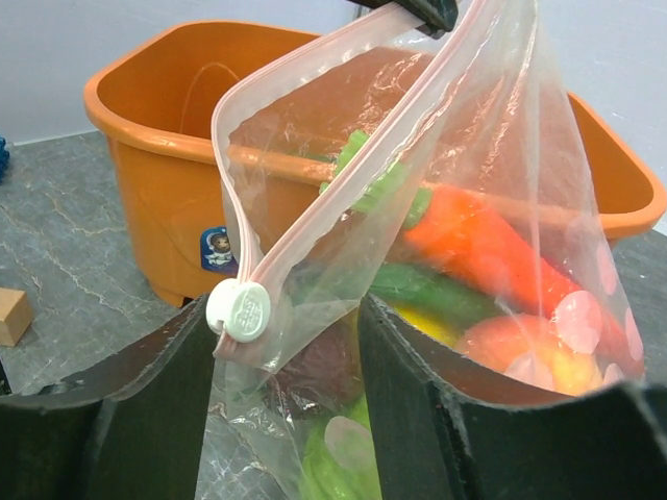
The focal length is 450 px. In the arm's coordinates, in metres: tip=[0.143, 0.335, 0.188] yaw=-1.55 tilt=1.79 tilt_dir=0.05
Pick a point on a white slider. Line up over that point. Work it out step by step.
White slider: pixel (238, 309)
Spot straight below the gripper: (286, 302)
Offset right in the image: about -0.015 m
Offset up in the image: about -0.023 m
Image right, in the arm's axes = (cos(yaw), sin(yaw)) = (cos(-1.55), sin(-1.55)) = (0.021, -1.000)
Image up, in the arm's axes = (-sin(yaw), cos(yaw)) = (1.000, 0.021)
Move = offset right * image right + offset up * image up = -0.015 * (0.021, -1.000) + (-0.023) * (1.000, 0.021) = (-0.023, 0.015) m
Goal = tip + move = (0.143, 0.335) + (-0.023, 0.015) = (0.120, 0.350) m
Length of the move = sqrt((-0.023)^2 + 0.015^2) = 0.027 m
Lined up to begin with (within 0.02 m)? 0.027 >= 0.02, so no
